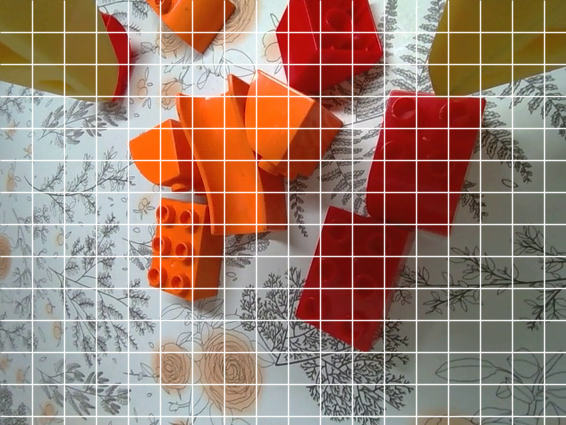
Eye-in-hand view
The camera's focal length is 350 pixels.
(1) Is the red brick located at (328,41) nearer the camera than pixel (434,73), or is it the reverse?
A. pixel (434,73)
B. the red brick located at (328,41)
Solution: A
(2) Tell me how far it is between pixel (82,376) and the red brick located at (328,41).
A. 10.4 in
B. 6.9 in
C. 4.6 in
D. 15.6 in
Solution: A
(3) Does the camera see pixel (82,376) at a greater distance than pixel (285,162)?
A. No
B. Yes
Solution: B
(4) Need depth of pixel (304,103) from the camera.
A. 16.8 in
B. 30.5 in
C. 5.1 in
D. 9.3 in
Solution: C
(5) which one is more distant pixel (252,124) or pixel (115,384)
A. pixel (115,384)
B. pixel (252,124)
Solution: A
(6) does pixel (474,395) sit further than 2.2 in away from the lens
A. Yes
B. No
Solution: A
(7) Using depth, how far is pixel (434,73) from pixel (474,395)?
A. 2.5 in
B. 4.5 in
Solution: B
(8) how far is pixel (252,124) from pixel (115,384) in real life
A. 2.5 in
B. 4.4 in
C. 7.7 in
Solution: C
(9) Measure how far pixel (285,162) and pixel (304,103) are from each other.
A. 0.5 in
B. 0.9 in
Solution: B
